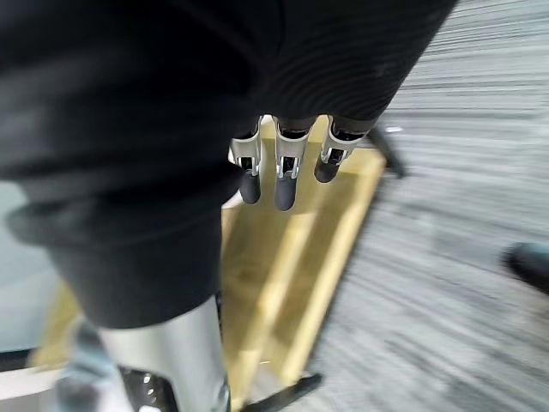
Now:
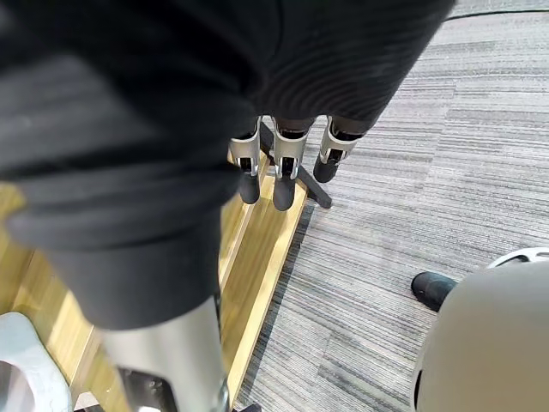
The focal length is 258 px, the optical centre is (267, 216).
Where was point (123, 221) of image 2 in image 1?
on the gripper
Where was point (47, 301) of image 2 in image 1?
hidden
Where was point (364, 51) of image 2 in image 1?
on the gripper
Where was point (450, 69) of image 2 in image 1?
out of view
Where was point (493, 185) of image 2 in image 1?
out of view
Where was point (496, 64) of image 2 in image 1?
out of view
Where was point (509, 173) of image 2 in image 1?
out of view
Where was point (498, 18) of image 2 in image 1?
out of view
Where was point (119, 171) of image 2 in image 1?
on the gripper
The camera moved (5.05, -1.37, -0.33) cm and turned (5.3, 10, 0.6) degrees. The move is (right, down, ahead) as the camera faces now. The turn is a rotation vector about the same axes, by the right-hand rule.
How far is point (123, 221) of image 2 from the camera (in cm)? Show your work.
In image 1: it moves with the camera, so can't triangulate
Depth by eye ≈ 4.5 cm
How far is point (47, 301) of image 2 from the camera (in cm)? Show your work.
In image 1: hidden, so can't triangulate
Depth by eye ≈ 34.4 cm
